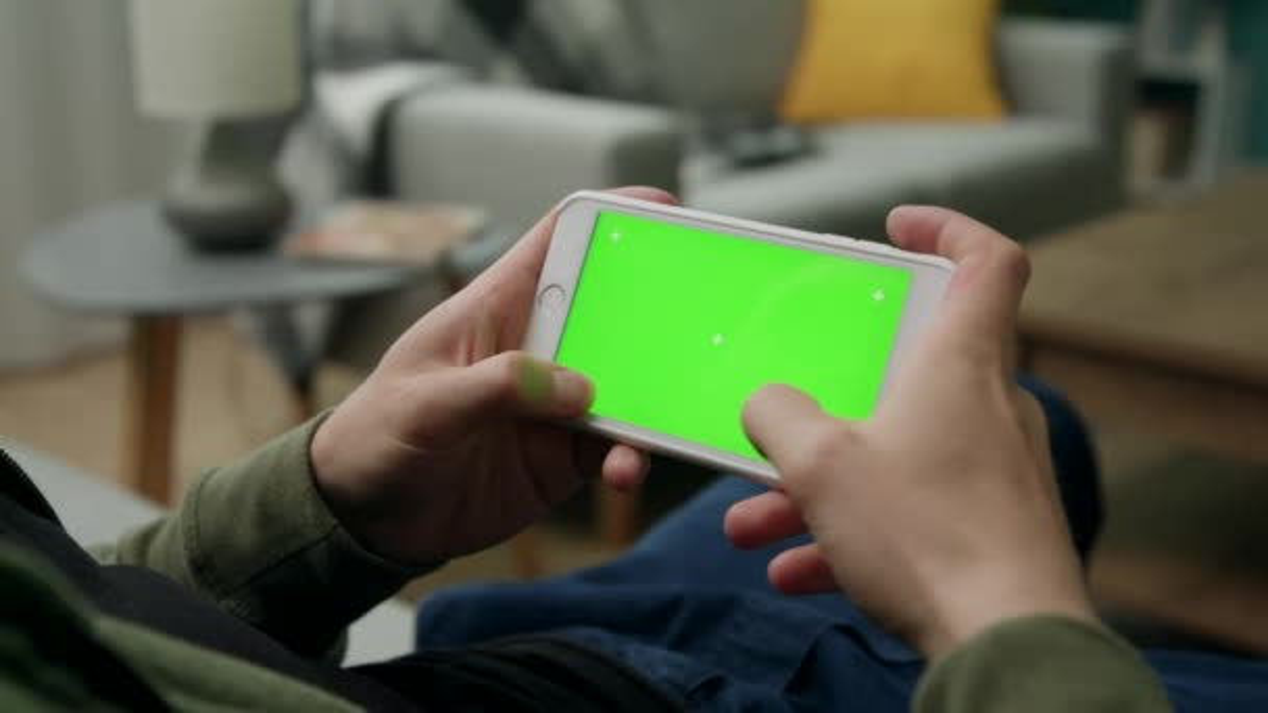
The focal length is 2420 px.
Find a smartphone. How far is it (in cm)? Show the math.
Location: (722, 322)
Opposite edges: (534, 313), (922, 326)
Size in the image = sqrt((922 - 534)^2 + (326 - 313)^2) = 388 px
Real size: about 13.2 cm
Depth = focal length * real size / size in the image = 2420 * 13.2 / 388 = 82.3 cm
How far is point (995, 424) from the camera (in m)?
0.692
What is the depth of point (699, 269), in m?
0.835
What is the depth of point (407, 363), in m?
0.821
